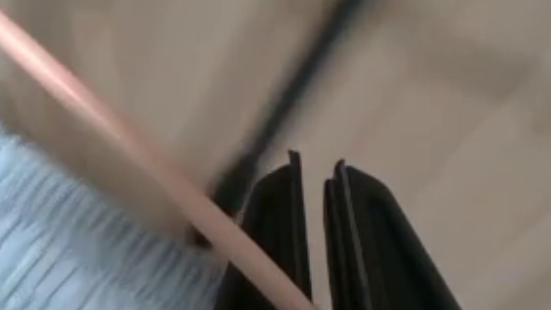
Seen from the camera, the spot at (x=211, y=121) lies at a depth of 746 mm.
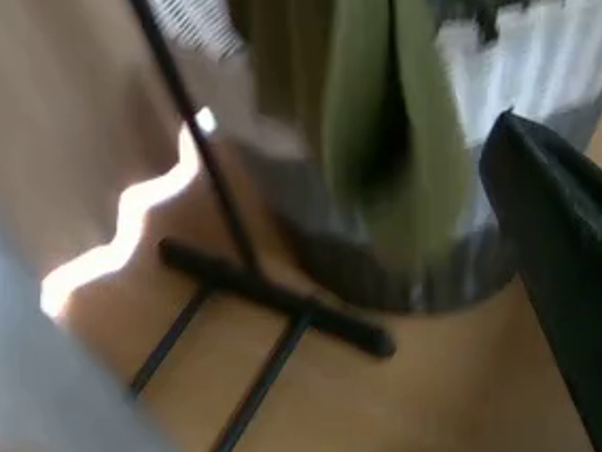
Seen from the camera, the spot at (x=573, y=90) lies at a depth of 676 mm.
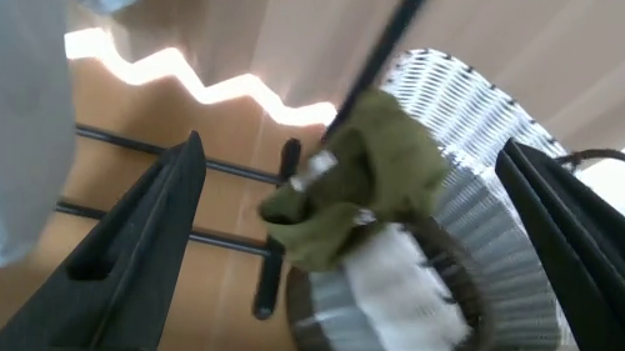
Seen from the camera, the spot at (x=408, y=84) lies at a depth of 583 mm.
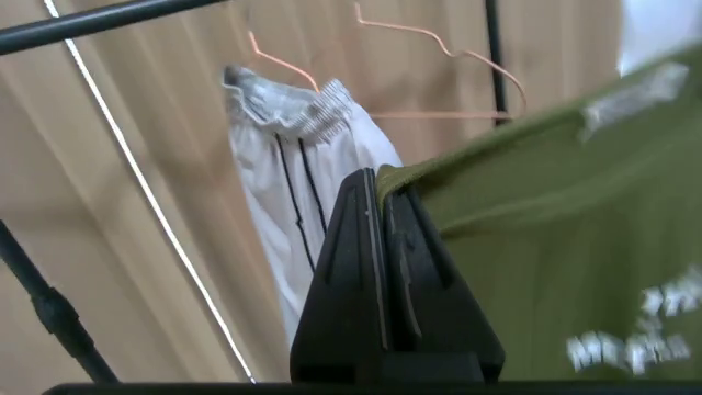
Seen from the camera, the spot at (x=167, y=126) lies at a depth of 608 mm.
